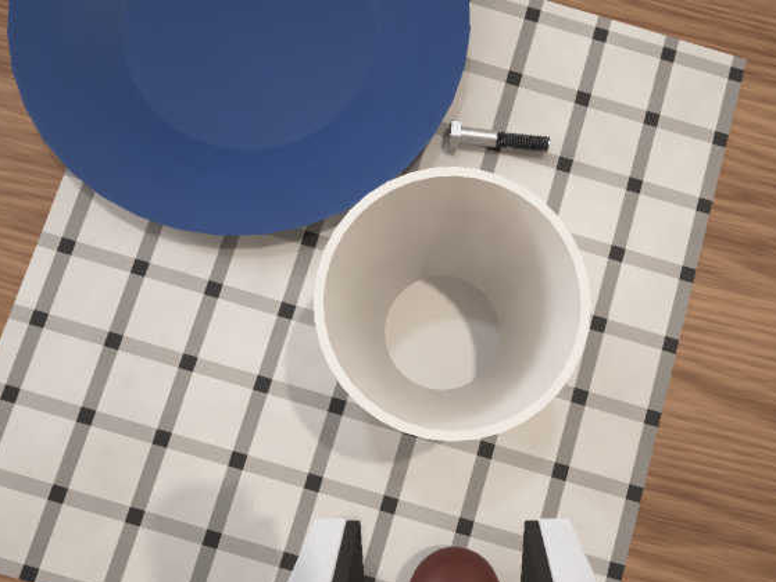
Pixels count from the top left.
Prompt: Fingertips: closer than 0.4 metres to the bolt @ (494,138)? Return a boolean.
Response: true

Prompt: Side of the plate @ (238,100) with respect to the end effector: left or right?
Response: left

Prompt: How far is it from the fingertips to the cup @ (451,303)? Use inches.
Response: around 6.9 inches

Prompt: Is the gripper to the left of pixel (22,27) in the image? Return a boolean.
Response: false

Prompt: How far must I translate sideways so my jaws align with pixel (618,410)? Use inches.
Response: 3.3 inches to the right

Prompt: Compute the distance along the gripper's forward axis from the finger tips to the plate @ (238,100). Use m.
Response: around 0.218 metres

